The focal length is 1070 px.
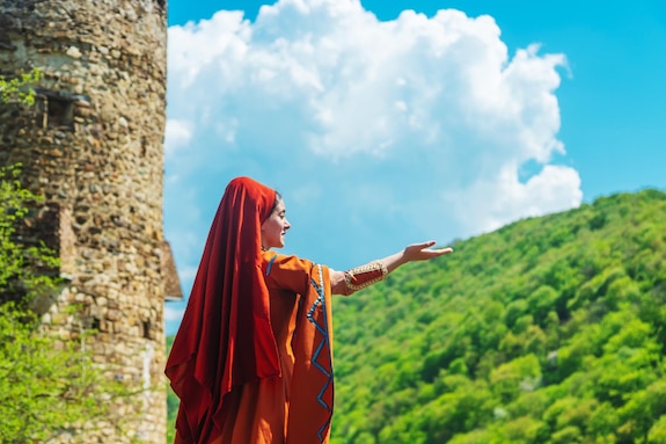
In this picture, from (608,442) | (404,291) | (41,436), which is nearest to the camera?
(41,436)

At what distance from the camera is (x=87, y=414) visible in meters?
10.9

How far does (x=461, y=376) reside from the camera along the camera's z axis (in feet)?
170

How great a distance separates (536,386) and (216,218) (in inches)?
1762

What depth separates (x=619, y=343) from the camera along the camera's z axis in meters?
43.5

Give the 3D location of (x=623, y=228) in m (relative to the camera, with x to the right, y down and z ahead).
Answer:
(15.44, 0.37, 56.94)

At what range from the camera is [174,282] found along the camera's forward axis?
13762 mm

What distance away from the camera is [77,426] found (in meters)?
11.0

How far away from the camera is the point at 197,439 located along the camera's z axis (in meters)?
4.57

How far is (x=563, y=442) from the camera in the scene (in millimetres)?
38957

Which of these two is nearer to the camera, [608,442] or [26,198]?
[26,198]

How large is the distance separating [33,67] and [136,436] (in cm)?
409

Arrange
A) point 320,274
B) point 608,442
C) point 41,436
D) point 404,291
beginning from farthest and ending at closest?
1. point 404,291
2. point 608,442
3. point 41,436
4. point 320,274

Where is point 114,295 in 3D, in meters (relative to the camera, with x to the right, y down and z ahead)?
(-2.33, 0.78, 11.44)

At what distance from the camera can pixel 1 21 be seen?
11.4m

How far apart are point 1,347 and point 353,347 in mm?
55736

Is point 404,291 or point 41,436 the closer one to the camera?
point 41,436

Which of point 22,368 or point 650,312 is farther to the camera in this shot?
point 650,312

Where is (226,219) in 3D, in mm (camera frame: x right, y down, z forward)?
(-458, -10, 4619)

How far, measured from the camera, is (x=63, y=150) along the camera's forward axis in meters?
11.4

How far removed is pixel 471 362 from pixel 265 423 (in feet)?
163

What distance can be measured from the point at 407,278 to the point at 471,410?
2618 centimetres

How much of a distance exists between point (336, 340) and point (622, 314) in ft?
94.6
